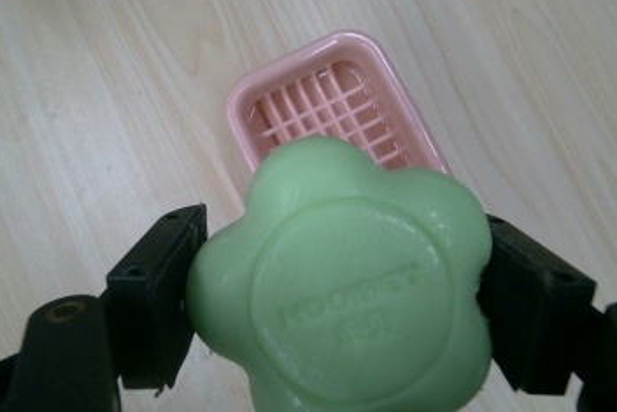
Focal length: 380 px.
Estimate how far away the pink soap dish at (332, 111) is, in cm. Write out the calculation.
Physical size ≈ 8.8 cm
Opposite edges: (228, 102), (411, 102)
Size in pixels = 411 - 228 = 183 px
Distance = focal length · physical size / size in pixels = 380 · 8.8 / 183 = 18.3 cm
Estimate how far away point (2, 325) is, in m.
0.21
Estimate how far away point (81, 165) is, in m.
0.21
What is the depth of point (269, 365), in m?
0.07
